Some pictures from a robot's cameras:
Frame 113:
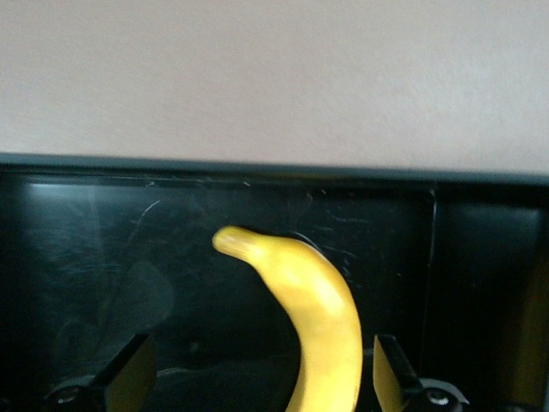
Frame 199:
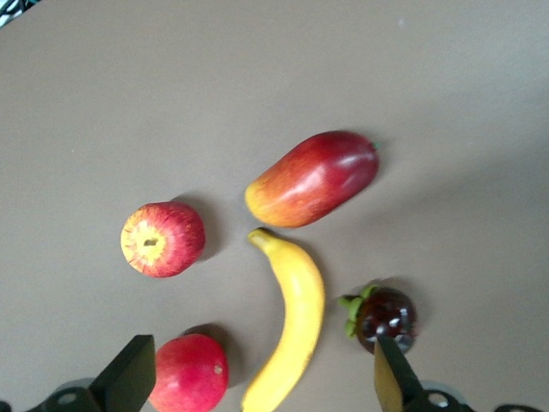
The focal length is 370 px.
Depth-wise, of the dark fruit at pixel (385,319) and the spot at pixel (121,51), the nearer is the dark fruit at pixel (385,319).
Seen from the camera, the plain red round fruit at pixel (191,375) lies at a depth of 34 cm.
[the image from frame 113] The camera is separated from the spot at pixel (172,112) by 23 cm.
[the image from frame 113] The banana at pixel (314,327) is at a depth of 20 cm.
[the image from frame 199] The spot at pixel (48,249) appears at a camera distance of 42 cm.
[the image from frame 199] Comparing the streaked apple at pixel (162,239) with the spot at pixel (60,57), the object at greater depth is the spot at pixel (60,57).
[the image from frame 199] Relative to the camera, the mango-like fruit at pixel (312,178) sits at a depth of 31 cm.
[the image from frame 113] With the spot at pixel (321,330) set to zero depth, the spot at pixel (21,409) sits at 4 cm.
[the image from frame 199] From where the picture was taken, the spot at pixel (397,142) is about 34 cm away.
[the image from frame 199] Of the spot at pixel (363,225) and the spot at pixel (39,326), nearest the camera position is the spot at pixel (363,225).
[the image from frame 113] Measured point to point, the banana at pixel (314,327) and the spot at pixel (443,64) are 18 cm apart.
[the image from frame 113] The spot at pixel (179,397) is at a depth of 24 cm.
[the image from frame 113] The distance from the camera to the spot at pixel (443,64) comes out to 23 cm.
